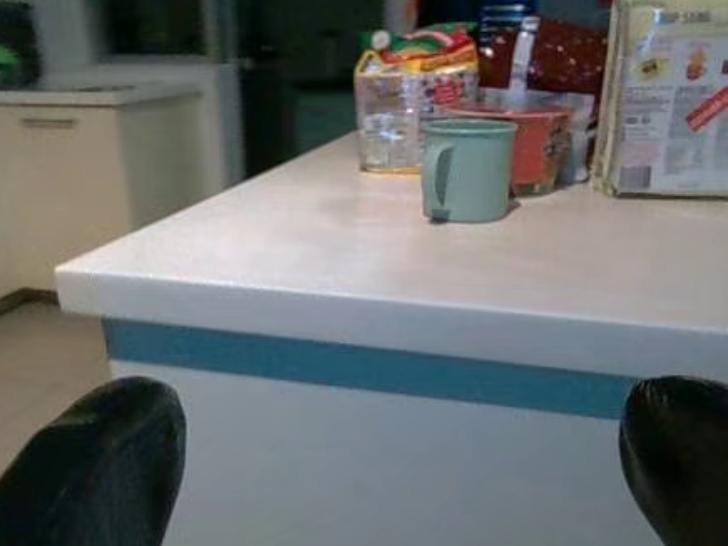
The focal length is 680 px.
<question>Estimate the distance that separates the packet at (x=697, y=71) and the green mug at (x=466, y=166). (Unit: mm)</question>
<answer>239 mm.</answer>
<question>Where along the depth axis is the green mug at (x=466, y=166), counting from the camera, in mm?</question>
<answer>557 mm.</answer>
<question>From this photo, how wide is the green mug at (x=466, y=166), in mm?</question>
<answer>76 mm.</answer>
